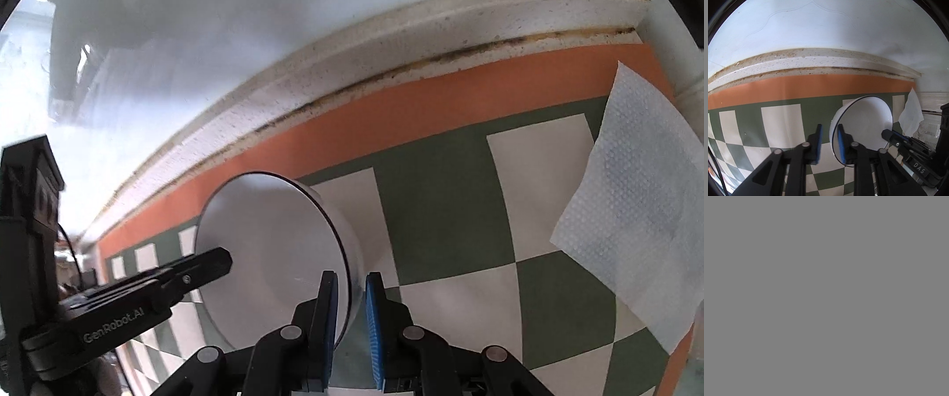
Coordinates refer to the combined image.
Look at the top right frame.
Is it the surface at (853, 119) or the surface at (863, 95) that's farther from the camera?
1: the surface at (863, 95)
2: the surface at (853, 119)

1: the surface at (863, 95)

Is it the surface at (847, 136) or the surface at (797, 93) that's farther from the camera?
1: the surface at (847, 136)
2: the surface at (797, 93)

2: the surface at (797, 93)

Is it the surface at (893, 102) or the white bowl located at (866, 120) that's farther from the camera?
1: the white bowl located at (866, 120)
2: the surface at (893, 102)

2: the surface at (893, 102)

